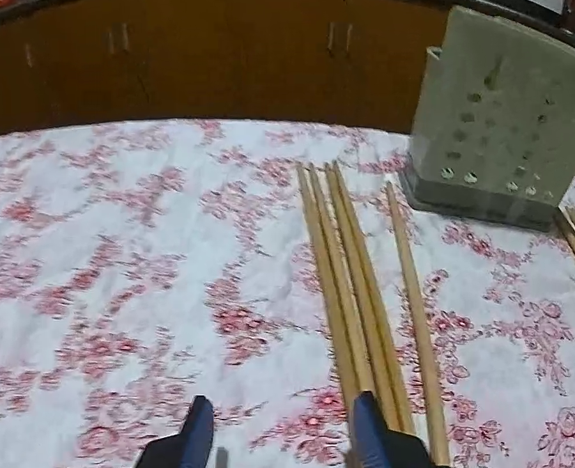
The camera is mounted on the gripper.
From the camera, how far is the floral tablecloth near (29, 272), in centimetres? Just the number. 20
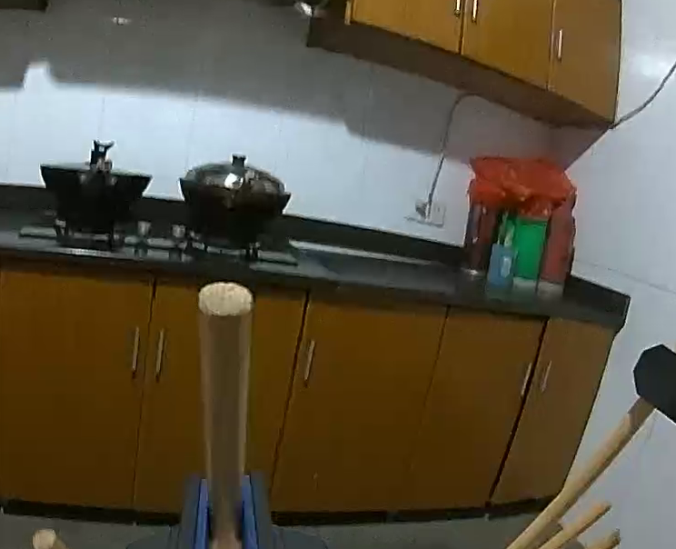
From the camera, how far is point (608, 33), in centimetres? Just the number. 185
